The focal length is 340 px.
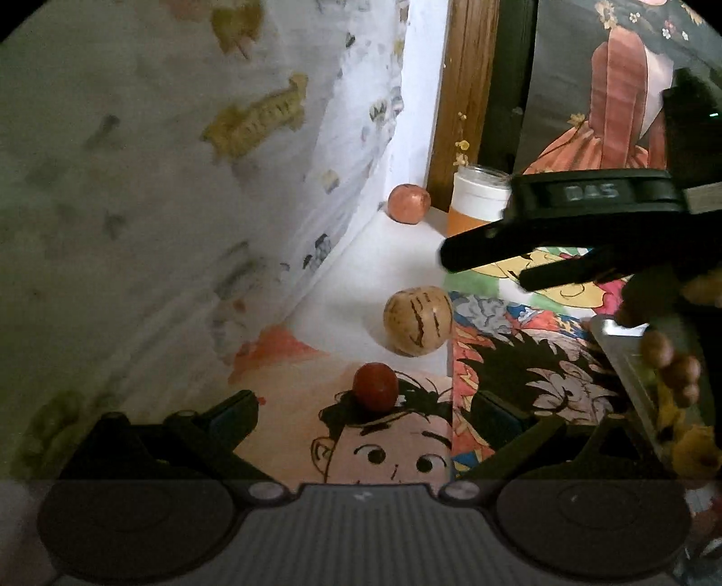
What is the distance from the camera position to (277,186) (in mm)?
144

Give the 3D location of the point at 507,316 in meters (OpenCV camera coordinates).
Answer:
(0.142, 0.005, 0.311)

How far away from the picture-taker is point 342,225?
262 millimetres

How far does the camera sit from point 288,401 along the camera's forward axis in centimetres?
19.7

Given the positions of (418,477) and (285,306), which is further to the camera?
(285,306)

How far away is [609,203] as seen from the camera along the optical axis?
0.318ft

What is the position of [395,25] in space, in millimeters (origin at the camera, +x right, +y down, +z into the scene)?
(32, -287, 243)

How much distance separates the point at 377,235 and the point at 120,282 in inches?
15.01

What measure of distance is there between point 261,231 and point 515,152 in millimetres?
697

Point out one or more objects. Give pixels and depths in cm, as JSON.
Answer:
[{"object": "orange-pink fruit", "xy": [409, 203], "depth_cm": 46.4}, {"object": "small dark red fruit", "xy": [376, 386], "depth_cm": 19.4}, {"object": "desk", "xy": [397, 266], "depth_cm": 37.1}]

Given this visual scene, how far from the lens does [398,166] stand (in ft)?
1.700

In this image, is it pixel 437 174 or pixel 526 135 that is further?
pixel 526 135

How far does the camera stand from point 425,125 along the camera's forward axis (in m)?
0.472

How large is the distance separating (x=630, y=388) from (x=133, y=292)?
333mm

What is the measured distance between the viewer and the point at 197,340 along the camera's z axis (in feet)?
0.384

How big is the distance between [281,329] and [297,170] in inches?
4.60

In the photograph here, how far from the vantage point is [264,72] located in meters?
0.100

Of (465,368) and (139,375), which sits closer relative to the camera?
(139,375)
